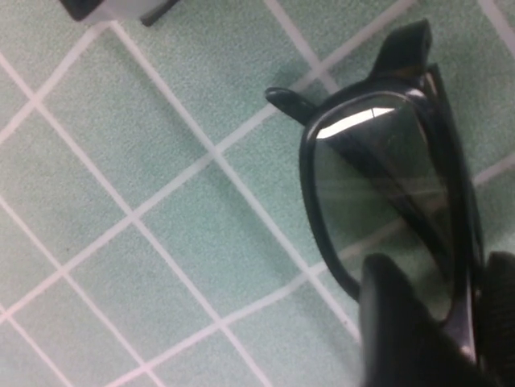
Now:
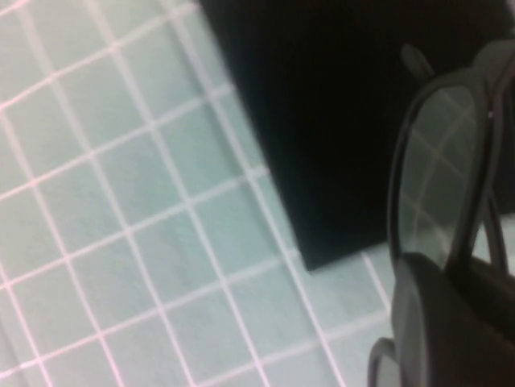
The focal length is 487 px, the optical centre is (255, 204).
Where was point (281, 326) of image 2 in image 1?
[153, 155]
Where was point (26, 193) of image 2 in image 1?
out of view
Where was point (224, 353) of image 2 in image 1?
[87, 216]
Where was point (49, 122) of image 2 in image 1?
out of view
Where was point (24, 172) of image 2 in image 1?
out of view
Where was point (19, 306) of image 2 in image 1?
out of view
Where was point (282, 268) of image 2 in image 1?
[120, 49]
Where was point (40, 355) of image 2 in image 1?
out of view
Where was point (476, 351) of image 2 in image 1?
on the gripper
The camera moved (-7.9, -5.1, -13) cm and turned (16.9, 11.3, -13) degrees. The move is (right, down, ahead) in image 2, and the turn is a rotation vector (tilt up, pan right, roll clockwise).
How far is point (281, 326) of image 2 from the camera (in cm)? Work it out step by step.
Match in image 1: (153, 155)
Lens distortion: small
Without the rotation = (153, 155) rotated by (-16.9, -11.3, 13) degrees = (44, 266)
Parallax in x = 44 - 281 = -237 px
Pixels from centre = 44 - 255 = -211 px
Depth = (focal length * move right - pixels from centre * move ahead) / parallax = (487 * (-7.9) - (-211) * (-13)) / (-237) = (-3847.3 - 2743) / (-237) = -6590.3 / (-237) = 27.8 cm
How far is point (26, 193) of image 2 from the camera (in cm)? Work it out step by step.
Match in image 1: out of view, so can't triangulate
Depth by eye: about 29.7 cm
